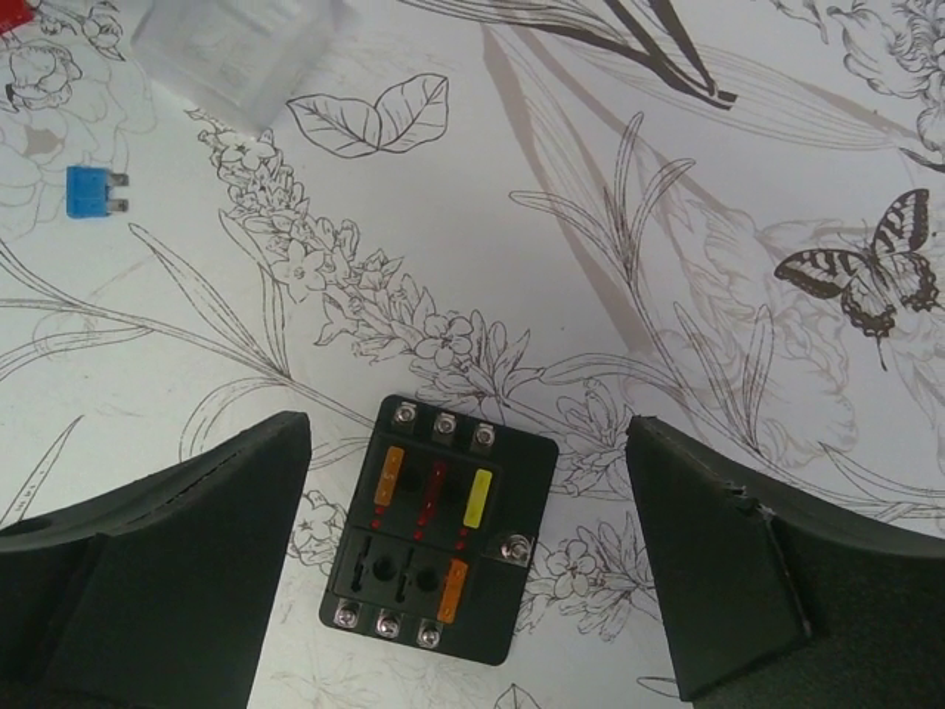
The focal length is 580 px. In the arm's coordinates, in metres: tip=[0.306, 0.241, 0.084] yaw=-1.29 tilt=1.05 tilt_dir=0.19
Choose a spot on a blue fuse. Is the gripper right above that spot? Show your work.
Blue fuse: at (90, 185)
Spot straight below the gripper: (434, 436)
Gap right in the picture ≈ -0.129 m
Gap up in the picture ≈ 0.091 m
Picture right, in the arm's axes = (cos(yaw), sin(yaw)) = (cos(-1.29), sin(-1.29)) = (0.277, -0.961)
Picture up, in the arm's axes = (-sin(yaw), cos(yaw)) = (0.961, 0.277)
Move = gap right · picture right + gap up · picture up = -0.129 · (0.277, -0.961) + 0.091 · (0.961, 0.277) = (0.052, 0.149) m
New position = tip + move = (0.306, 0.241) + (0.052, 0.149) = (0.358, 0.390) m
Distance to move = √(0.052² + 0.149²) = 0.158 m
Lined up (within 0.02 m)? 0.158 ≥ 0.02, so no
